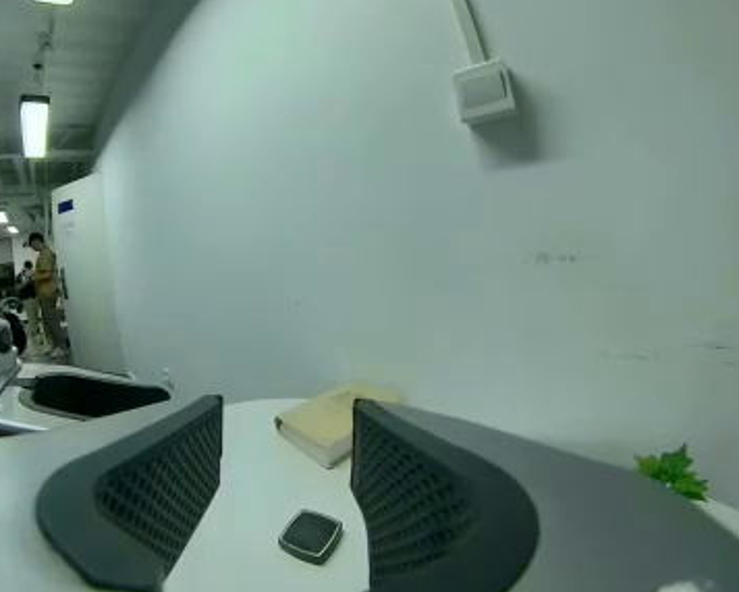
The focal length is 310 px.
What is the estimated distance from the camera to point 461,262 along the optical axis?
0.57m

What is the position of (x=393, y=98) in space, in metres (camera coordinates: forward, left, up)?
(0.551, -0.063, 0.380)

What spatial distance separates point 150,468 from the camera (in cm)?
6.0

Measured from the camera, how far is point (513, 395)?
1.843ft

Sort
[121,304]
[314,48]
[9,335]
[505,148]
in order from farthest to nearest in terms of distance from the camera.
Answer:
[121,304], [314,48], [505,148], [9,335]

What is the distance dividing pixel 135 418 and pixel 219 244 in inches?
41.57

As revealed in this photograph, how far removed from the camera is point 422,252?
1.980ft

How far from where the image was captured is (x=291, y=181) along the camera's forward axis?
74.5cm

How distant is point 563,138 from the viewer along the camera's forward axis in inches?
16.85

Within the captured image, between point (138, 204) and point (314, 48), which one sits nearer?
point (314, 48)

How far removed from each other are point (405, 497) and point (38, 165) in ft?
13.63

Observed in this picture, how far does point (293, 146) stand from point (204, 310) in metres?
0.79

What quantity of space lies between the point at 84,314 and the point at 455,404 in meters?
3.38

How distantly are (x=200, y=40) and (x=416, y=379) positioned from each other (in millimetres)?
1359

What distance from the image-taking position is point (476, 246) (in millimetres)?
546

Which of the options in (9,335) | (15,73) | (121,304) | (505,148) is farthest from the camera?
(121,304)

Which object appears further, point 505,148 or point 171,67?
point 171,67

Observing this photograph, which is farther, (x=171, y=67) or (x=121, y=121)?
(x=121, y=121)

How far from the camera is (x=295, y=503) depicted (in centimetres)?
44.0

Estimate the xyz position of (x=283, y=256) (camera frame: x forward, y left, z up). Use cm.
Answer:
(81.9, 23.1, 10.6)

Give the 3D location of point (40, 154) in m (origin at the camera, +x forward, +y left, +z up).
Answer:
(1.566, 2.791, 1.180)

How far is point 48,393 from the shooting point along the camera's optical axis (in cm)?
13.4

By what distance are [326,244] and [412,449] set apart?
2.198 feet
